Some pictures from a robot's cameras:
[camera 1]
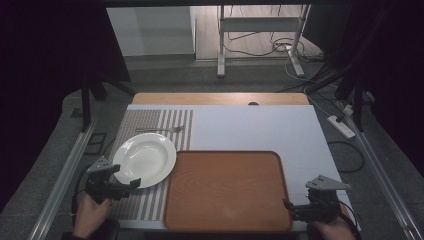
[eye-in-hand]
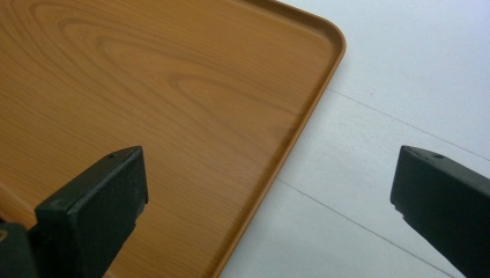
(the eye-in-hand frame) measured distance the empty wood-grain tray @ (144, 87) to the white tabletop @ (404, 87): 21.9 centimetres
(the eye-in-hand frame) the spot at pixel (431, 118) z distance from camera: 19.9 centimetres
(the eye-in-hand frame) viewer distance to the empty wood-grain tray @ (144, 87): 20.5 centimetres
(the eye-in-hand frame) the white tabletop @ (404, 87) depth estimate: 21.2 centimetres
